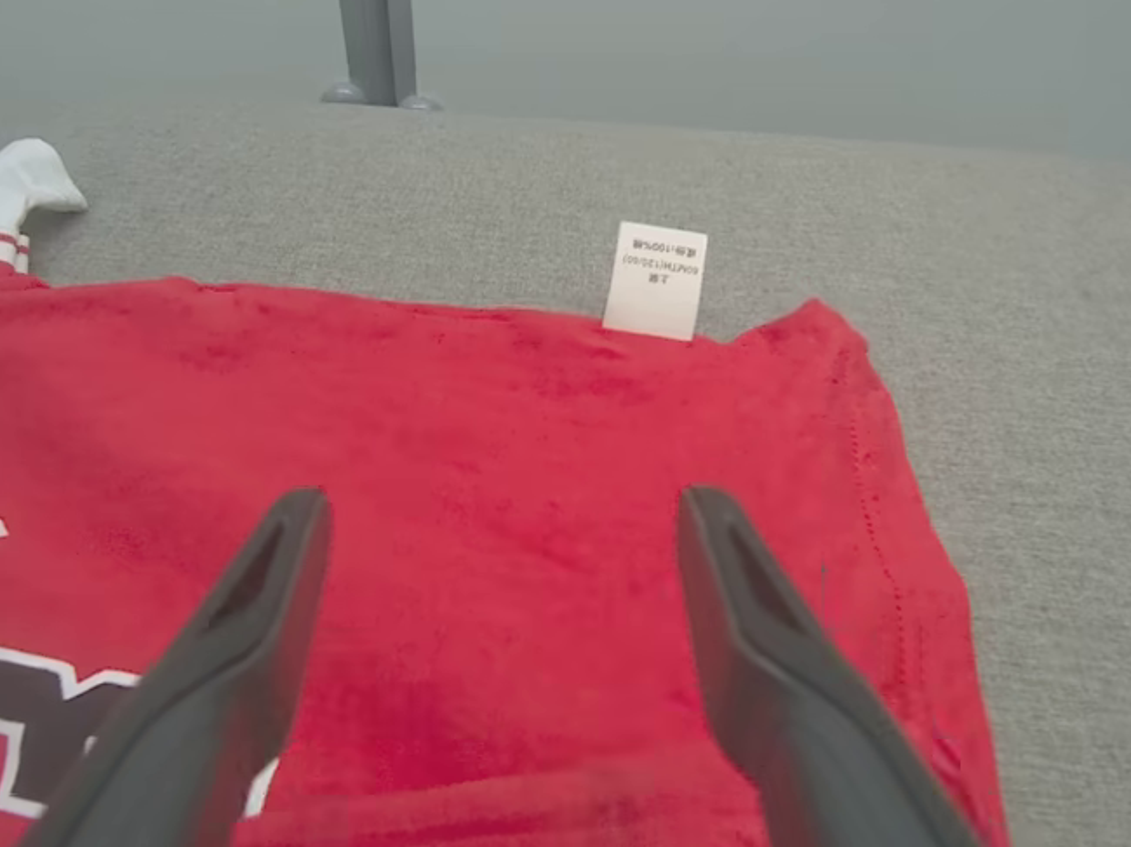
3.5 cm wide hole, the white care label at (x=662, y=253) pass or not Yes.
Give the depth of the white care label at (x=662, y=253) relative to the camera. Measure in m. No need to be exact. Looks like 0.24 m.
